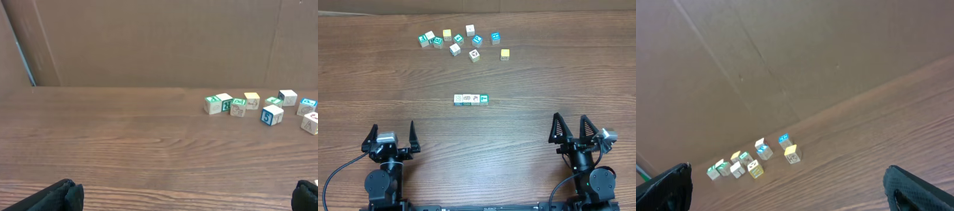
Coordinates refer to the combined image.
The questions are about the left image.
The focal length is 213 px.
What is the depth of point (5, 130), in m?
0.442
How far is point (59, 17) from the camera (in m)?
0.578
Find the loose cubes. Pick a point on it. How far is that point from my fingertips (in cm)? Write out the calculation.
Where the fingertips would meet: at (178, 192), depth ~ 9.5 cm
Loose cubes: at (275, 109), depth ~ 42.7 cm
Forward = object depth - fingertip depth = 42.7 - 9.5 = 33.2 cm
Right of the fingertips ~ 19.4 cm
Down from the fingertips ~ -5.0 cm
Distance = sqrt(forward**2 + right**2 + down**2) = sqrt(33.2**2 + 19.4**2 + (-5.0)**2) = 38.8 cm
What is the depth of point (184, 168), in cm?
33.6
